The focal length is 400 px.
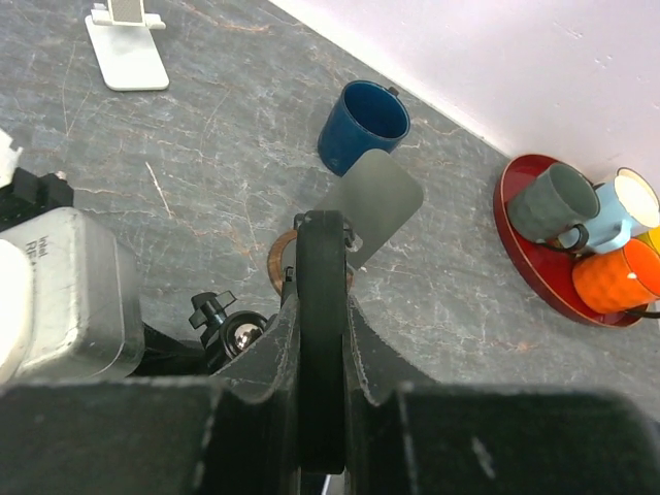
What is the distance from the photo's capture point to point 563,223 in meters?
0.534

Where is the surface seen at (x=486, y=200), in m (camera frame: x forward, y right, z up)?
(0.604, 0.237, 0.072)

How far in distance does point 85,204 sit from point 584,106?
689 millimetres

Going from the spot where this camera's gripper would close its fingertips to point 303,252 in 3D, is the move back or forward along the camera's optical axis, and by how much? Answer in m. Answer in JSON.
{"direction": "back", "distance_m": 0.028}

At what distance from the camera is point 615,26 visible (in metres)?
0.528

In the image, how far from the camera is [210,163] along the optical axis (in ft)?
1.438

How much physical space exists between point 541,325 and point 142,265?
0.488m

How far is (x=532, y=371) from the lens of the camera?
0.488 metres

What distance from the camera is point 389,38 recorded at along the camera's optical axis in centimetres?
62.7

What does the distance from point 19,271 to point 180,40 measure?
50.5 centimetres

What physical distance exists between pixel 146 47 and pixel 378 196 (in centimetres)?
33.7

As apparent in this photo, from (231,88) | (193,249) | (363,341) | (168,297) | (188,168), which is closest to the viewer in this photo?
(363,341)

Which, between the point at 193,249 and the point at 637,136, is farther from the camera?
the point at 637,136

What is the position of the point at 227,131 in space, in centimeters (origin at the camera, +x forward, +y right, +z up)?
(46.6, -11.7, 13.6)

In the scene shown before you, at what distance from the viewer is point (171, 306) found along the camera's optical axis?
1.164ft

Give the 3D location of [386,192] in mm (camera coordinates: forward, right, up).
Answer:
(349, 50, 49)

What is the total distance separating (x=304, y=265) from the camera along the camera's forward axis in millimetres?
120

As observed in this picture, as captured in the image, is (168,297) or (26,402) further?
(168,297)

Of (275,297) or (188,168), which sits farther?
(188,168)

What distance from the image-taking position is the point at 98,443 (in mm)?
31

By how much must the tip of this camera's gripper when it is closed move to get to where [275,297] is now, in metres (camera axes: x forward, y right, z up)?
(0.249, -0.050, -0.028)

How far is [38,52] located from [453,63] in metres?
0.546

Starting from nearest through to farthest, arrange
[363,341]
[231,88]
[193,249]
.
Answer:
1. [363,341]
2. [193,249]
3. [231,88]

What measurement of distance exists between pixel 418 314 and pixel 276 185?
0.217m

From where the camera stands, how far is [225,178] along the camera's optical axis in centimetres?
43.7

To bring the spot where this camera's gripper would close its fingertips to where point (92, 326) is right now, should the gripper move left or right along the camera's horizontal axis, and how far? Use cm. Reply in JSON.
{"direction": "left", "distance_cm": 5.2}

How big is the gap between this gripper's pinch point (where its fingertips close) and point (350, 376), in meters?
0.071
